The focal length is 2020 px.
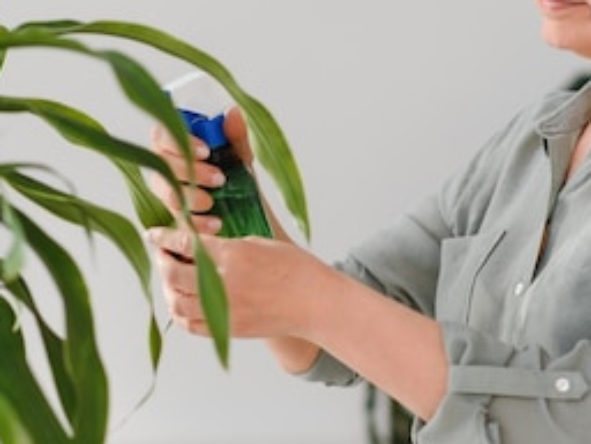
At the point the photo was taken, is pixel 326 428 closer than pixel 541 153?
No

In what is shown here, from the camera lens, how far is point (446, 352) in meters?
1.74

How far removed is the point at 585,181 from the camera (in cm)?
202

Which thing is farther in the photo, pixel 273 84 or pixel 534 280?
pixel 273 84

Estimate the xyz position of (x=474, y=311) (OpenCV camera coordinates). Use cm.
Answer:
(18, 9, 206)

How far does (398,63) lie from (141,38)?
2747 millimetres

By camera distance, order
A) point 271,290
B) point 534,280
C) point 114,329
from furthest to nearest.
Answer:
point 114,329 → point 534,280 → point 271,290

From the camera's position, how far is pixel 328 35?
4284mm

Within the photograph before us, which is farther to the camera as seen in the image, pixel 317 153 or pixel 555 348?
pixel 317 153

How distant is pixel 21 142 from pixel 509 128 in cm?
212

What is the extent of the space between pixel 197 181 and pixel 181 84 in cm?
8

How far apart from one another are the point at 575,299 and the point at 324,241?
2367 mm

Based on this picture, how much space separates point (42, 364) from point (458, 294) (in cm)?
233

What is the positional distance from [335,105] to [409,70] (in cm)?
18

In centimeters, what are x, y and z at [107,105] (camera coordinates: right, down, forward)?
(-39, -24, 422)

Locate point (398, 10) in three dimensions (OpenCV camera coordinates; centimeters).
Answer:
(22, -45, 431)

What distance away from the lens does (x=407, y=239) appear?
2.23m

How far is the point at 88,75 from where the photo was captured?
13.8ft

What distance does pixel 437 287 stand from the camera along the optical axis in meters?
2.21

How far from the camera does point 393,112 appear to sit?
169 inches

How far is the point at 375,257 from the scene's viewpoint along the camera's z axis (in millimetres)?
2226

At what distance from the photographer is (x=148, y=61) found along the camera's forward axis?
414cm

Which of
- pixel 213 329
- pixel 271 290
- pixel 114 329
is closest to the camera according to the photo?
pixel 213 329
